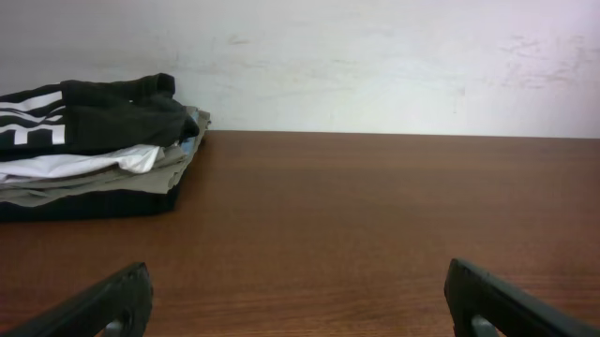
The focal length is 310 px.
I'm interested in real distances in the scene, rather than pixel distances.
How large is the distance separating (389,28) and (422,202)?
32.5 cm

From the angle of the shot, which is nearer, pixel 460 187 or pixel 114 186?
pixel 114 186

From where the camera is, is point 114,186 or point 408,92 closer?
point 114,186

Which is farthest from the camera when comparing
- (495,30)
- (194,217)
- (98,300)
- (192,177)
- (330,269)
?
(495,30)

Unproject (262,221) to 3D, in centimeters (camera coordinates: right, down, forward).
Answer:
(-4.9, 6.5, 38.0)

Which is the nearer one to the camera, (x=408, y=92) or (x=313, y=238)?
(x=313, y=238)

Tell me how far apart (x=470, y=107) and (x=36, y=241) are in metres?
0.747

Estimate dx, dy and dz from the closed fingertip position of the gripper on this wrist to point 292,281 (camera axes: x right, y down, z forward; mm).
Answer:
(-8, 78, 208)

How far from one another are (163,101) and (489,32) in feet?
1.950

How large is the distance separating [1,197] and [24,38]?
32.9 centimetres

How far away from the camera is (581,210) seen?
44.4 cm

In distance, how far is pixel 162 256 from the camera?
320 mm

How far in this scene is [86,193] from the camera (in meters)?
0.351

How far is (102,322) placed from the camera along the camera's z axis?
7.2 centimetres

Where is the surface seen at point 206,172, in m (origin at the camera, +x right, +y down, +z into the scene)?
(-0.146, 0.005, 0.469)

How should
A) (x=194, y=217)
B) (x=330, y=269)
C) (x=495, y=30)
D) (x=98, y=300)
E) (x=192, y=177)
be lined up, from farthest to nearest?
(x=495, y=30)
(x=192, y=177)
(x=194, y=217)
(x=330, y=269)
(x=98, y=300)

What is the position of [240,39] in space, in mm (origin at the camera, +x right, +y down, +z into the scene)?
(-108, -229, 536)

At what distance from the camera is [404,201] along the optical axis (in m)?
0.437

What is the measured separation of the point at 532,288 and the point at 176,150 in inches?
17.65

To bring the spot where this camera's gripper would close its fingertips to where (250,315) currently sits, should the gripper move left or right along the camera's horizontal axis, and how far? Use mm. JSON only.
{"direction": "left", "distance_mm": 44}

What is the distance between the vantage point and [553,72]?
62.1 centimetres

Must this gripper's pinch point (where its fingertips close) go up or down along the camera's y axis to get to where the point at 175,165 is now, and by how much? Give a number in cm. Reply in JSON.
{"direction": "up", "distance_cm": 3.9}

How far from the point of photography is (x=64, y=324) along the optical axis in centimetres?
6.1

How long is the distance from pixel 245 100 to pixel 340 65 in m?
0.194

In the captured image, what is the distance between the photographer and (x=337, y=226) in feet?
1.248

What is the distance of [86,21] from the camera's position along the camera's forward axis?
0.503 meters

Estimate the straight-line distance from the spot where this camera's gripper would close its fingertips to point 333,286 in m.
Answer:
0.224
